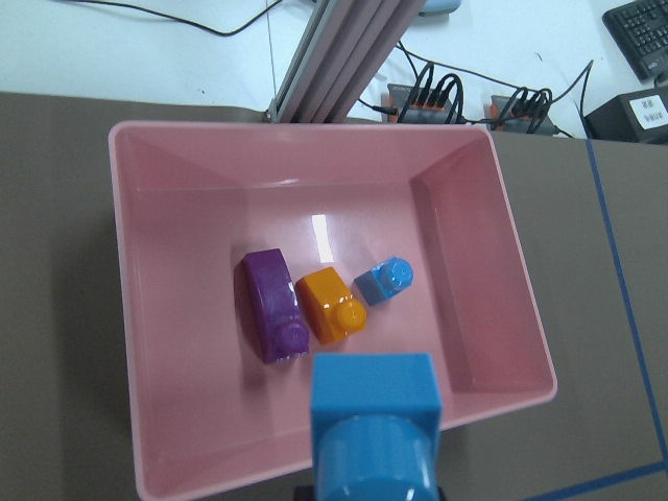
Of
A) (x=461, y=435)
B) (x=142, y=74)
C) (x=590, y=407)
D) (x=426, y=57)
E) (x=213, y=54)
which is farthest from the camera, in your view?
(x=426, y=57)

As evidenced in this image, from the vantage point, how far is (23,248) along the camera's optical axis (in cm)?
38.1

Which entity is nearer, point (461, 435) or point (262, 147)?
point (262, 147)

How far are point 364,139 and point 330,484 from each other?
0.339 metres

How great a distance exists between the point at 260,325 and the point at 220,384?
0.059 meters

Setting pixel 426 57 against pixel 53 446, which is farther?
pixel 426 57

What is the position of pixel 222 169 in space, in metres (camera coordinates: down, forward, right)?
(-0.072, 0.417, -0.096)

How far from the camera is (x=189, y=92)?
584mm

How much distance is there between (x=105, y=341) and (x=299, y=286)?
0.164 metres

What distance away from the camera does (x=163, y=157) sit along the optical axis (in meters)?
0.377

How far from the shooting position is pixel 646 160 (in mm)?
684

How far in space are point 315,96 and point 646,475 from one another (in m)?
0.541

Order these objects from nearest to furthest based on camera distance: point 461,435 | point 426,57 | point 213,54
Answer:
point 461,435 < point 213,54 < point 426,57

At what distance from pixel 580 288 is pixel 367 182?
0.954 ft

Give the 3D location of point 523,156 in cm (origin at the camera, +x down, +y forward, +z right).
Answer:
(-12.0, 59.9, 23.3)

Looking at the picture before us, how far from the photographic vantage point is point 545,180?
60.2 cm

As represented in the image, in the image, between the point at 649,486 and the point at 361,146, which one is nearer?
the point at 361,146

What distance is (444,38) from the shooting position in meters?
0.755

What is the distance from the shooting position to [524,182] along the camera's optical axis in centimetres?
58.8

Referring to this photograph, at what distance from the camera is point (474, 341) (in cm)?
48.1

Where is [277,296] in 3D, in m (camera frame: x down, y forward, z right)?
(0.036, 0.402, -0.047)

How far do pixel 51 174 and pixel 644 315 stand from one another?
66.6 cm

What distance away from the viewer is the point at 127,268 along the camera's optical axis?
1.039ft
